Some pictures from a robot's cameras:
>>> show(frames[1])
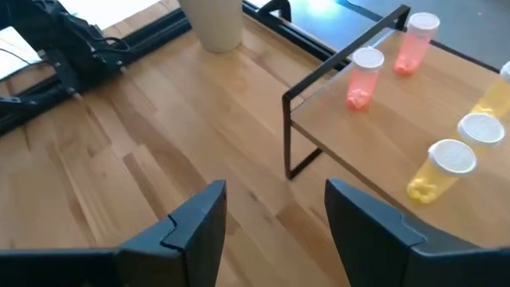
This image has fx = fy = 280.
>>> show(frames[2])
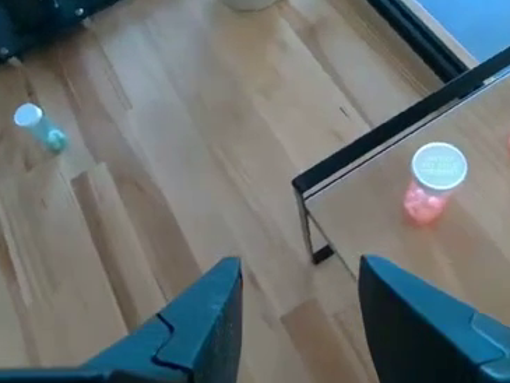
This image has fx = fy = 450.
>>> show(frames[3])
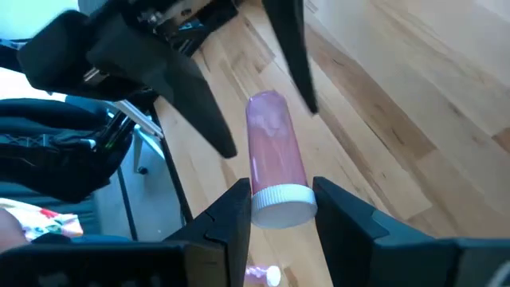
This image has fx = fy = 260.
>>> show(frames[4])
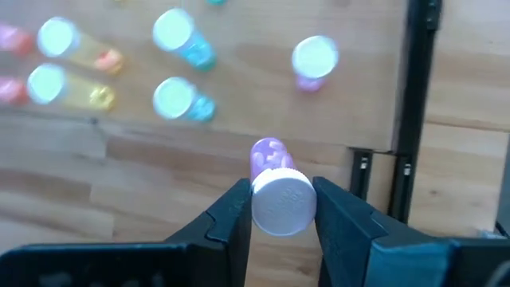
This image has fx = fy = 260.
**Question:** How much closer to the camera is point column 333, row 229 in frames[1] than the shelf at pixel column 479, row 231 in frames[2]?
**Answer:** 173 mm.

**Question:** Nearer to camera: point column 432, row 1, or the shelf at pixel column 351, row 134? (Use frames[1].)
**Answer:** The shelf at pixel column 351, row 134.

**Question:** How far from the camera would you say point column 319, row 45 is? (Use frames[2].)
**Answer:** 524 mm.

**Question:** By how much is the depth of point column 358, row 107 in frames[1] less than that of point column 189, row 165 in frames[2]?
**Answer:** 199 mm.

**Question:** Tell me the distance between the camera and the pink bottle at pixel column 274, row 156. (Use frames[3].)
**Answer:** 108 mm.

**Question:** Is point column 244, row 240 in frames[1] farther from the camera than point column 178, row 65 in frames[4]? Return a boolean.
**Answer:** True

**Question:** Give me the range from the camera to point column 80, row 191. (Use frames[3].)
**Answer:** 1356 mm.

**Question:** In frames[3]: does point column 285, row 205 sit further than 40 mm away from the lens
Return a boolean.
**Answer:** True

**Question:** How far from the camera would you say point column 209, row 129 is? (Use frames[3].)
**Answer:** 142 mm.

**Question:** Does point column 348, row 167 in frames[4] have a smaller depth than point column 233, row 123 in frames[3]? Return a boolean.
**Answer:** True

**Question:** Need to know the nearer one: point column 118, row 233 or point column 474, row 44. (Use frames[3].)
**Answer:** Point column 474, row 44.

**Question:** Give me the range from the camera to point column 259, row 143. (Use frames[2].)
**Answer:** 486 mm.

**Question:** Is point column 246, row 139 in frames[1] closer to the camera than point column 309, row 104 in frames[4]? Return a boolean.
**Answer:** False

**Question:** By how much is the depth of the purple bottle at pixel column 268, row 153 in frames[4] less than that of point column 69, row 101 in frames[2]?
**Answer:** 423 mm.

